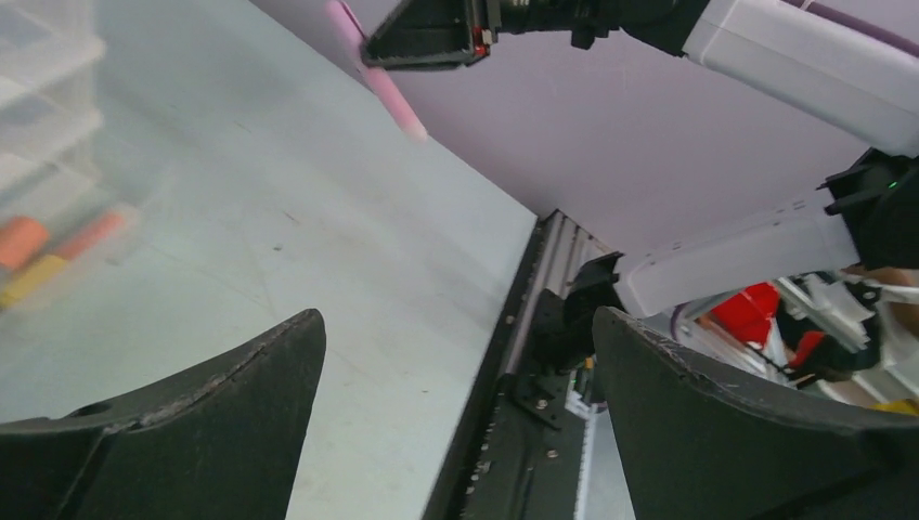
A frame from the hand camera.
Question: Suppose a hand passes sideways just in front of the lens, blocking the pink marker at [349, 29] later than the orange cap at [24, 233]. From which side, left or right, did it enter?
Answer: Left

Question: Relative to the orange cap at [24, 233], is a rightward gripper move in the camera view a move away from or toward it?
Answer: Away from

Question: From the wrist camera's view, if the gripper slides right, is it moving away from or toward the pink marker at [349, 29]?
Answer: Away from

